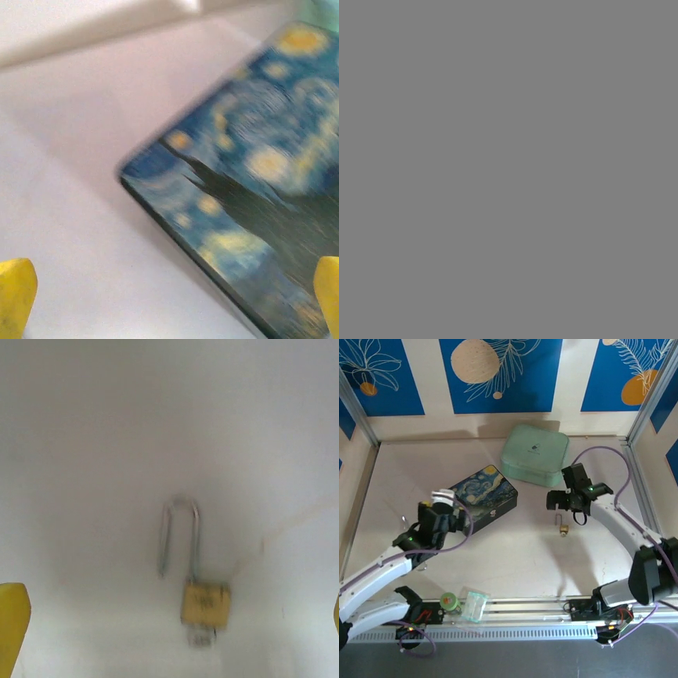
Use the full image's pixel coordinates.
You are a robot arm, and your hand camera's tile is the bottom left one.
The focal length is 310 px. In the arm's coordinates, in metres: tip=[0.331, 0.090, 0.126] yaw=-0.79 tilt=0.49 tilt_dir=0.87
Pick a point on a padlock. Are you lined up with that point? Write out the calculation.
Padlock: at (205, 604)
Spot straight below the gripper: (190, 544)
Gap right in the image ≈ 0.011 m
Gap up in the image ≈ -0.036 m
Image right, in the arm's axes = (cos(yaw), sin(yaw)) = (cos(-0.79), sin(-0.79)) = (0.704, -0.710)
Image up, in the arm's axes = (-sin(yaw), cos(yaw)) = (0.710, 0.704)
Move = gap right × image right + gap up × image up = 0.011 × (0.704, -0.710) + (-0.036) × (0.710, 0.704) = (-0.018, -0.033) m
Target = tip + move = (0.331, 0.090) + (-0.018, -0.033) = (0.313, 0.057) m
Length of the move = √((-0.018)² + (-0.033)²) = 0.038 m
Lined up (within 0.02 m)? 0.038 ≥ 0.02, so no
